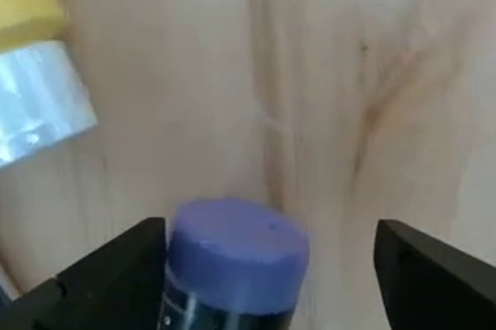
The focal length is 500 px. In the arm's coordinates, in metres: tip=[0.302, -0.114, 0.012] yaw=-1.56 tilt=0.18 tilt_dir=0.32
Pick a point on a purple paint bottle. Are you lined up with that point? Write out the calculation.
Purple paint bottle: pixel (236, 245)
Going straight down, the gripper lands at: (273, 237)
Gap right in the picture: about -0.007 m
Gap up in the picture: about 0.001 m
Picture right, in the arm's axes = (cos(yaw), sin(yaw)) = (cos(-1.56), sin(-1.56)) = (0.011, -1.000)
Picture up, in the arm's axes = (-sin(yaw), cos(yaw)) = (1.000, 0.011)
Move = gap right * picture right + gap up * picture up = -0.007 * (0.011, -1.000) + 0.001 * (1.000, 0.011) = (0.001, 0.007) m
Target = tip + move = (0.302, -0.114) + (0.001, 0.007) = (0.303, -0.107) m
Distance to move = sqrt(0.001^2 + 0.007^2) = 0.007 m
Lined up (within 0.02 m)? 0.007 < 0.02, so yes
